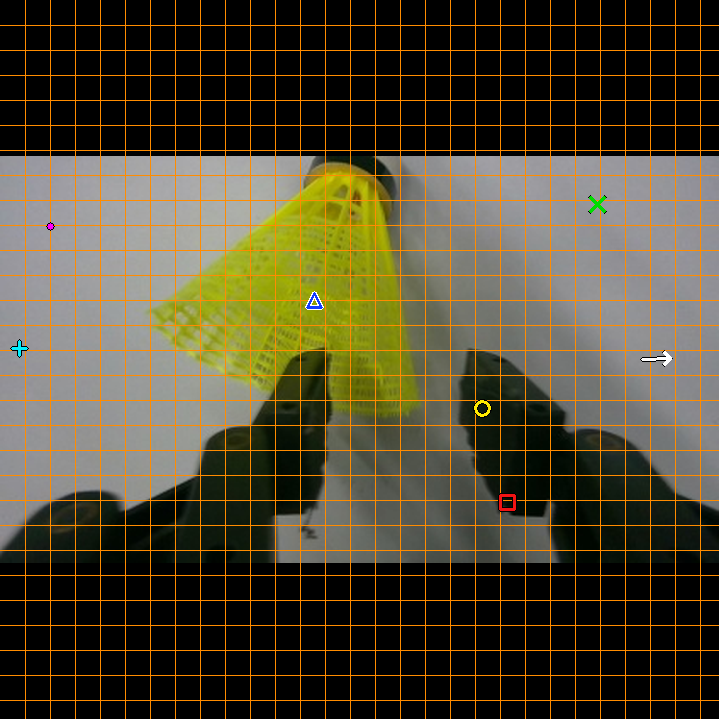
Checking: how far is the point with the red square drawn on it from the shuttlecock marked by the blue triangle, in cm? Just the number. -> 5.8
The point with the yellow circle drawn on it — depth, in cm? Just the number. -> 8.4
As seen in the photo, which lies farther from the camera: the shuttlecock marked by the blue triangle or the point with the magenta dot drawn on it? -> point with the magenta dot drawn on it
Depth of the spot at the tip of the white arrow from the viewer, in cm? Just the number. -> 11.9
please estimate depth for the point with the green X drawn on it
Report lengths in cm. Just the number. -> 12.1
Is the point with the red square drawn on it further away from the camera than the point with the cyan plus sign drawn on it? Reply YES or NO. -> NO
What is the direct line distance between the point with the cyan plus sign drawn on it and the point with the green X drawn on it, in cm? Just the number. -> 20.0
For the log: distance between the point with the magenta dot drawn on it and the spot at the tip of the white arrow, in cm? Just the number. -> 21.2
